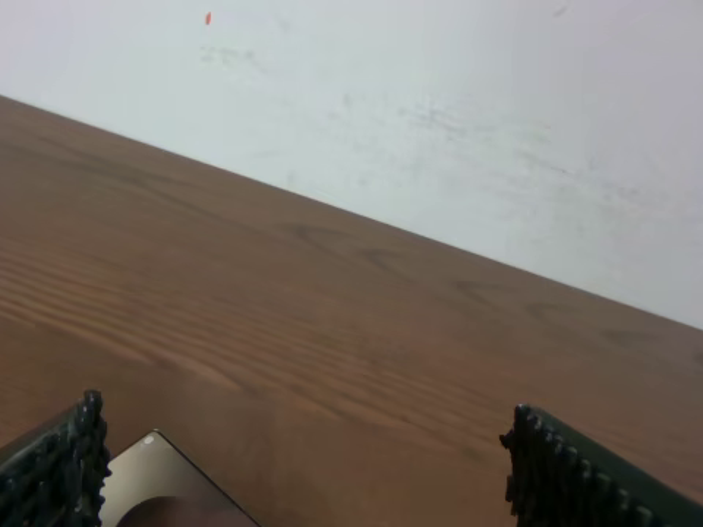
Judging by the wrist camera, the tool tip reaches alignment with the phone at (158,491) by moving down.
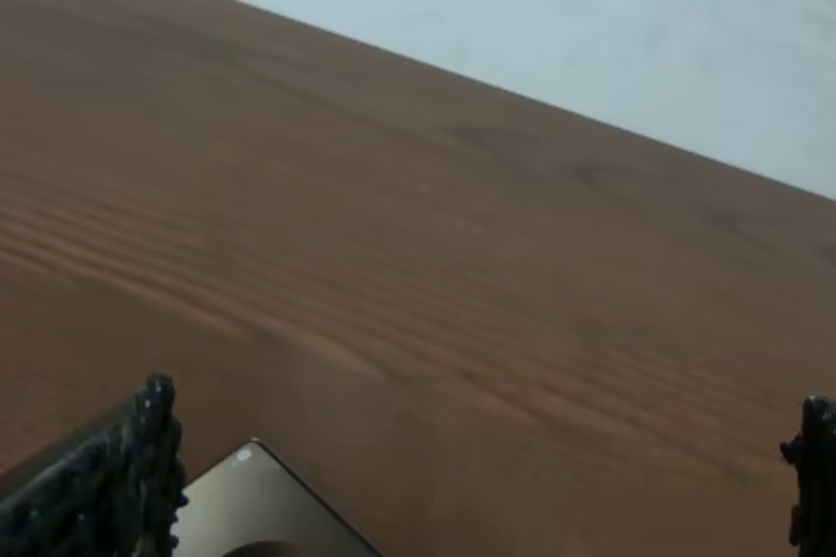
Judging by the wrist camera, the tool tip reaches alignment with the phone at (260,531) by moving down.
